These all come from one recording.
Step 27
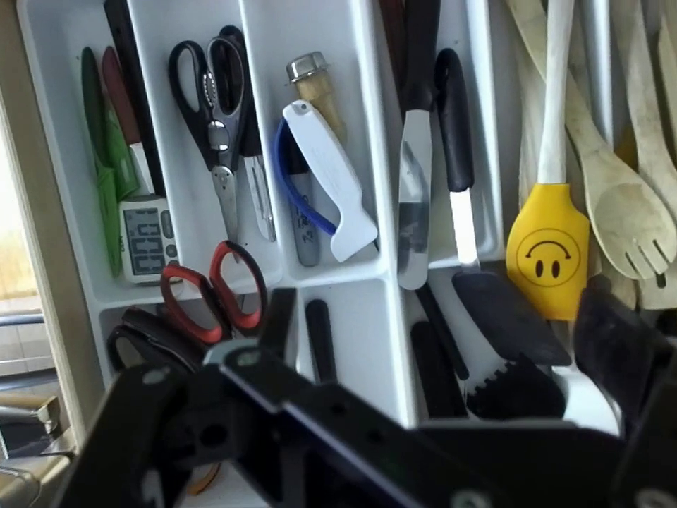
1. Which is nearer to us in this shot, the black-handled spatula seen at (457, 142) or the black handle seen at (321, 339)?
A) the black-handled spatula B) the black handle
A
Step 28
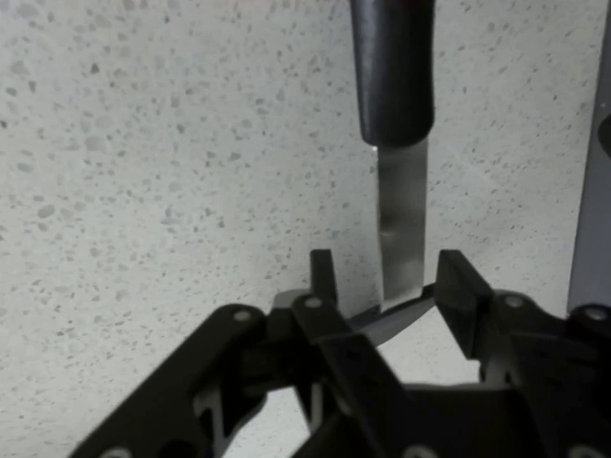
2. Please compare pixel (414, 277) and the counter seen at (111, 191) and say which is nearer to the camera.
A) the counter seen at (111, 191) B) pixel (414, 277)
A
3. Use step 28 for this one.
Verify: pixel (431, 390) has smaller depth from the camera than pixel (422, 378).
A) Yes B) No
A
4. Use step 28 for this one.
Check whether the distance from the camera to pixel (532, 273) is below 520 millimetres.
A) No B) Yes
B
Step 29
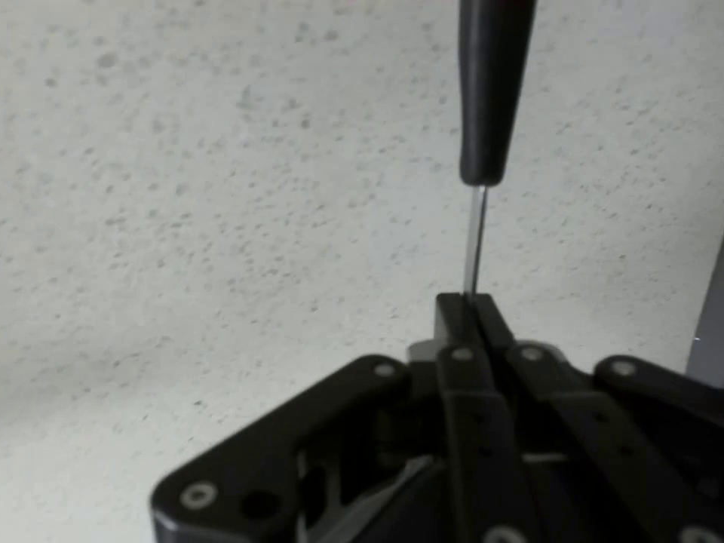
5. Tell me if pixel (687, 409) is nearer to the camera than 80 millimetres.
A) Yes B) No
B
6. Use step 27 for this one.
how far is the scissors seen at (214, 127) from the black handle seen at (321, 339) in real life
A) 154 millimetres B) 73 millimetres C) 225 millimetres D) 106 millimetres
C
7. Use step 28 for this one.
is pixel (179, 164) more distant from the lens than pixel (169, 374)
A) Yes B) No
A
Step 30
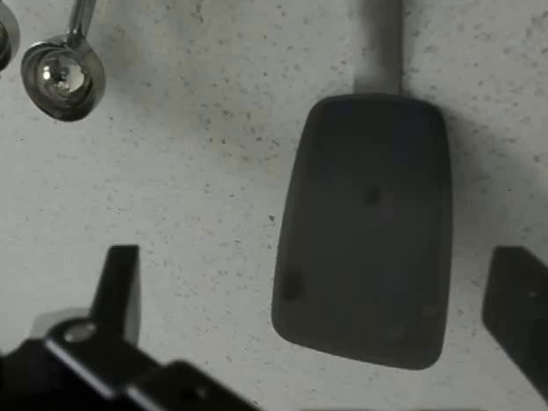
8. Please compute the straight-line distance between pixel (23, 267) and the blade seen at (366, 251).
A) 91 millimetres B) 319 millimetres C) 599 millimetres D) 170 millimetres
B
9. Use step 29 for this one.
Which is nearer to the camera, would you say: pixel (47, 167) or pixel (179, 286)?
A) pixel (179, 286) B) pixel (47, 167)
B
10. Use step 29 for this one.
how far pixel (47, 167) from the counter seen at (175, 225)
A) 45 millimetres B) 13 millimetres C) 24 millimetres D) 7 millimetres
A
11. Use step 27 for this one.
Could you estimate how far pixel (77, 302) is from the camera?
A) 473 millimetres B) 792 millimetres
A
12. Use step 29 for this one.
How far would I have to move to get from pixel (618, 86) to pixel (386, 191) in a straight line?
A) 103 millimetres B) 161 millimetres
A
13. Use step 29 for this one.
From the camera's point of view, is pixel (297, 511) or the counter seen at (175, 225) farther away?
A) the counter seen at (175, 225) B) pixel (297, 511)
A
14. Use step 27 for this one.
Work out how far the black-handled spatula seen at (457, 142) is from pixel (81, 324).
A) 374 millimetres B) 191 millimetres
A
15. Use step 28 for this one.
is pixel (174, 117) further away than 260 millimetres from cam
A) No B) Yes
A
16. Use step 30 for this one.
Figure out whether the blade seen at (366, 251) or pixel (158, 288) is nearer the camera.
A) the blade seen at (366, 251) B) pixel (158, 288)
A
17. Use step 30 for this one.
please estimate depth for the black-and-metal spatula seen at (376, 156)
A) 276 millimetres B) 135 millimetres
A
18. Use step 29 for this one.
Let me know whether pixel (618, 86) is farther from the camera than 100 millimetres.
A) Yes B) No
A
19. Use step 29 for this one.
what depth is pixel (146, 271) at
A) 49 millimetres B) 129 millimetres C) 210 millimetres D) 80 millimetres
C
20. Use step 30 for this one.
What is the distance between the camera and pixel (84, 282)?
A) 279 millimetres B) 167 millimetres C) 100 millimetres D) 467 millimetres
D
